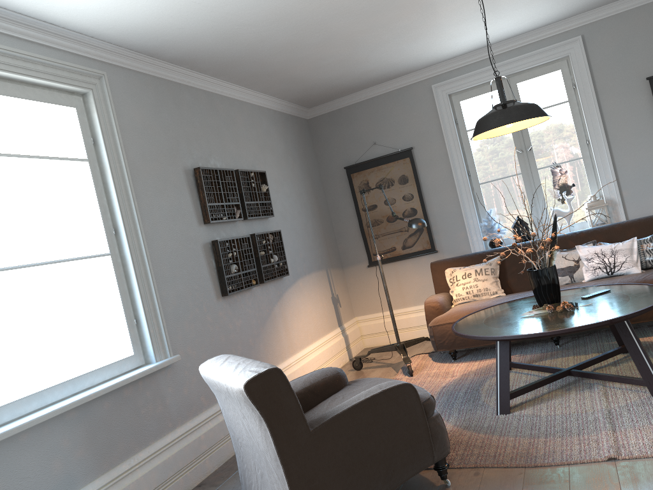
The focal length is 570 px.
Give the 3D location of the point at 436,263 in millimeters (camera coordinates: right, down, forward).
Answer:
(1049, 214, 5391)

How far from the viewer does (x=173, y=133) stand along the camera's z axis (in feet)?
13.2

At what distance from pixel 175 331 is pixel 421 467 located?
1.80 metres

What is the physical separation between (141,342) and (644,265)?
3826 mm

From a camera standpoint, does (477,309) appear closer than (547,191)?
Yes

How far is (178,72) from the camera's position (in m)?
4.17

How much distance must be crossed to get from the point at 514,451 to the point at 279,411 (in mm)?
1292

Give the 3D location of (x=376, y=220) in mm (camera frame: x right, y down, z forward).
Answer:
(544, -227, 6140)

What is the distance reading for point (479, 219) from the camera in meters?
5.83

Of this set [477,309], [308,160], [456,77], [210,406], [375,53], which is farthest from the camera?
[308,160]

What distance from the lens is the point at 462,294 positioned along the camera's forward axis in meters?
5.03

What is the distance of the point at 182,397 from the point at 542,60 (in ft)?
14.6

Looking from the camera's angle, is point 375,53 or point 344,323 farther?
point 344,323

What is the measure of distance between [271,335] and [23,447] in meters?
2.31

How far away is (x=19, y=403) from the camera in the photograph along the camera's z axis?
101 inches

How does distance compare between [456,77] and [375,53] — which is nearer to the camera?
[375,53]

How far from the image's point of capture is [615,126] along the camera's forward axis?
17.2ft

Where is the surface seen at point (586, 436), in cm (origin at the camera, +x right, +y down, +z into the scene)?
(127, 95, 276)

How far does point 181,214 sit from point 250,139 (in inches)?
54.9

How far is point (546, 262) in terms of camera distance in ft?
11.8

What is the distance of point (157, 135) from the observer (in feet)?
12.6

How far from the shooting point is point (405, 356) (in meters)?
4.77

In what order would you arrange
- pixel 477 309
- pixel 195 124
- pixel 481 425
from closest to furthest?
pixel 481 425, pixel 195 124, pixel 477 309
